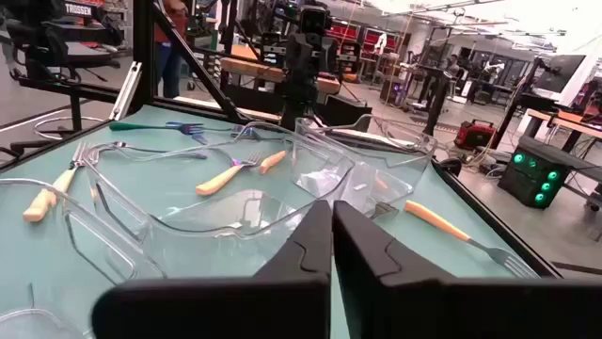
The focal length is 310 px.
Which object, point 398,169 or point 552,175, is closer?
point 398,169

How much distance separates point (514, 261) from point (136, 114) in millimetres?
766

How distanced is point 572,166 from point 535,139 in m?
0.795

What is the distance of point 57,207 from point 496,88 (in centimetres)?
485.8

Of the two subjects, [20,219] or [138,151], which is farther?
[138,151]

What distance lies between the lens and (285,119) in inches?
29.38

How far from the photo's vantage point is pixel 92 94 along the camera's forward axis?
0.744 meters

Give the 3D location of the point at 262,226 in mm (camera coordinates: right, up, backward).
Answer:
(-47, -72, -394)

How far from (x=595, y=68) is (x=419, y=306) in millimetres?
4446

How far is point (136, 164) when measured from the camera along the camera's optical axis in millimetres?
479

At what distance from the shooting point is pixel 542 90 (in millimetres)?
3562

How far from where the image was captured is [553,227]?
271.0 cm

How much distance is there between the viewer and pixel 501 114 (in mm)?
4223

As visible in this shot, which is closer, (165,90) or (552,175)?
(165,90)

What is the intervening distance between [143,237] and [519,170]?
385.4 centimetres

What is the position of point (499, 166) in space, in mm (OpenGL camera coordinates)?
(2446, 49, -3697)

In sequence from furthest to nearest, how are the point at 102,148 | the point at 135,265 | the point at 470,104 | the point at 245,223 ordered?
1. the point at 470,104
2. the point at 102,148
3. the point at 245,223
4. the point at 135,265

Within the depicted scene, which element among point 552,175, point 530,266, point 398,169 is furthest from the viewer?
point 552,175

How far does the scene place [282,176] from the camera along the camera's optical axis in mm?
545

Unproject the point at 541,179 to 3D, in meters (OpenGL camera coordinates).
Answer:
(2.374, -0.090, -2.967)

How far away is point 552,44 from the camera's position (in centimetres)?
364.9

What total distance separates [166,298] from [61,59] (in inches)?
36.17

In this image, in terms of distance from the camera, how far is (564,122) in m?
3.017
